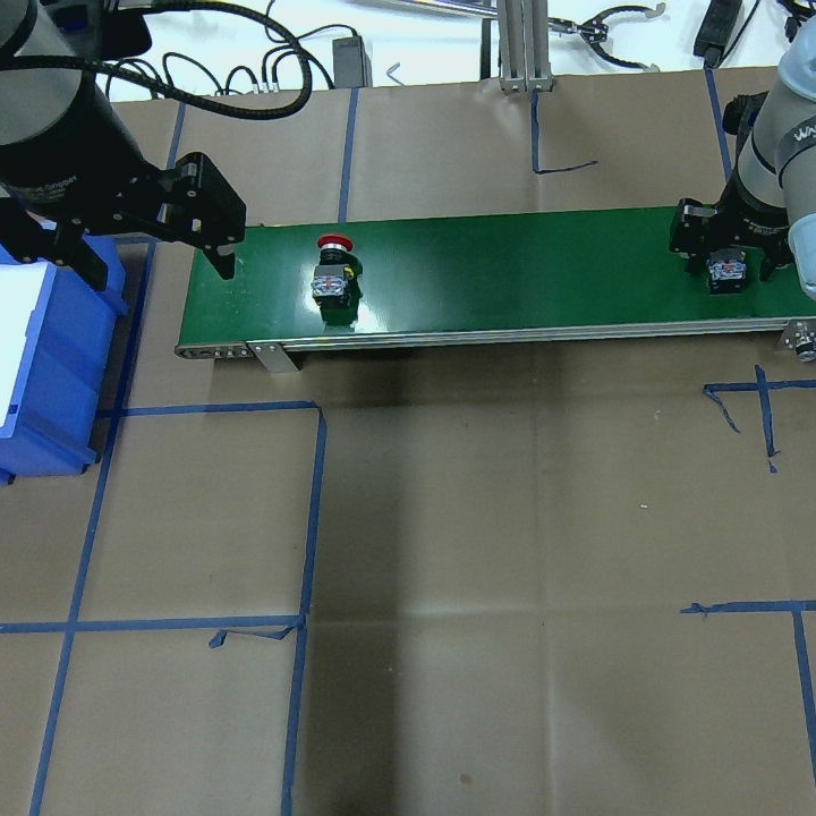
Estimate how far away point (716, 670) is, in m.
0.758
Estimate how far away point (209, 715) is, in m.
0.766
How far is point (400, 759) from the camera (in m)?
0.740
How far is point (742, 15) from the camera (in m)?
1.218
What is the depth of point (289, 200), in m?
1.023
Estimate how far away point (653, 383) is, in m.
0.883
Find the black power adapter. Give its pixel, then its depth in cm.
(719, 20), 120.9 cm
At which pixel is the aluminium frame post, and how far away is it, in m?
(524, 24), 0.972 m
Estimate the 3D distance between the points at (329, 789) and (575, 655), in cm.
25.8
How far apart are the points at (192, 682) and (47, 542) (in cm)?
23.5
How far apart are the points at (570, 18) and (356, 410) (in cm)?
73.4
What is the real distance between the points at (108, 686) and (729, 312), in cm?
73.1
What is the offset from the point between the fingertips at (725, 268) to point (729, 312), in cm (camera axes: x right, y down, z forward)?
0.0, 4.9, -1.3
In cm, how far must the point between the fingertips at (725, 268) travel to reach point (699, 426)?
17.3
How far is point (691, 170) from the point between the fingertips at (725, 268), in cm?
21.3
